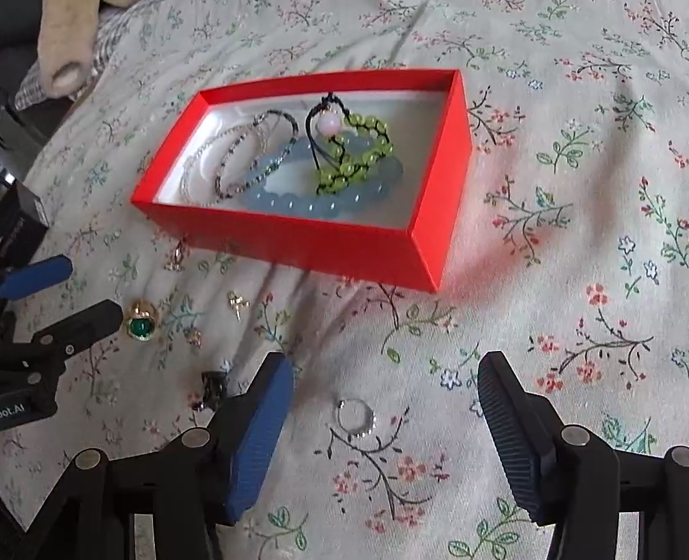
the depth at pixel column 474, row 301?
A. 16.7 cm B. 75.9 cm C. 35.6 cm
A
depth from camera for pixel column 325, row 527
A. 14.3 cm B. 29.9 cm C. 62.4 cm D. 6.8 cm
A
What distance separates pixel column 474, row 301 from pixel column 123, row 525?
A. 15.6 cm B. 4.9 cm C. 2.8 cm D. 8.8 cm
A
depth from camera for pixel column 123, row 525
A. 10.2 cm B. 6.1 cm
B
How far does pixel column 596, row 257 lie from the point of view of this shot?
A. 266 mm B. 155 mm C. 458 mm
B
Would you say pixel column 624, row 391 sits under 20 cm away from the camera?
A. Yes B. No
A
